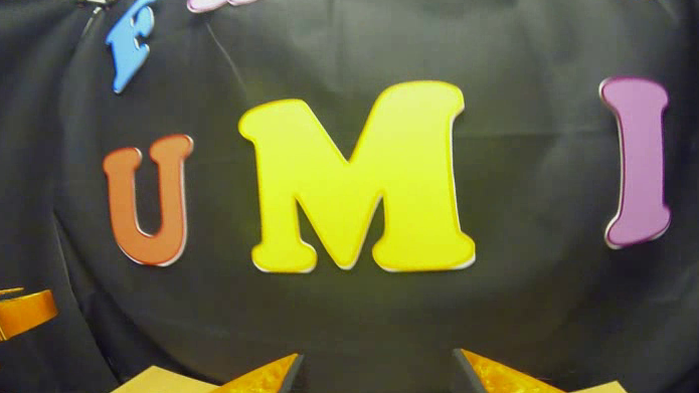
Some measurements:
> How much distance separates the camera from point 427,269?
45.0 cm
> depth of point 468,239
43.4 cm
> From where the camera is, is point 370,247 the more distant one compared to point 147,138?
no
> distance from camera to point 352,47?
48.1 cm
> Less than 100 cm between the lens and point 428,75?
yes
> Kindly provide the distance between point 468,239 and point 427,269.
7.7 cm
> Quick one: depth of point 362,28?
47.8 cm
